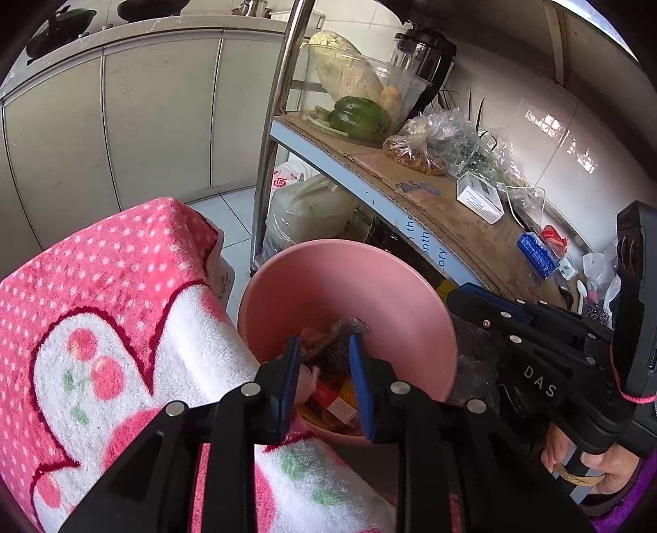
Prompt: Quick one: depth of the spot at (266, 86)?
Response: 0.733 meters

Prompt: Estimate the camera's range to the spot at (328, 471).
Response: 0.113 meters

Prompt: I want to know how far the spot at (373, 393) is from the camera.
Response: 0.076 meters

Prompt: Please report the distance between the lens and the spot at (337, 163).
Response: 0.354 meters

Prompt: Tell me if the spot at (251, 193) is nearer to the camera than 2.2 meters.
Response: yes

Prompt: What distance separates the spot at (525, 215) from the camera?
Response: 0.406 meters

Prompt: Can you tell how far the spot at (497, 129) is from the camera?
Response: 0.409 meters

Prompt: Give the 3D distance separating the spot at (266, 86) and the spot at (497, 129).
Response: 0.796 meters

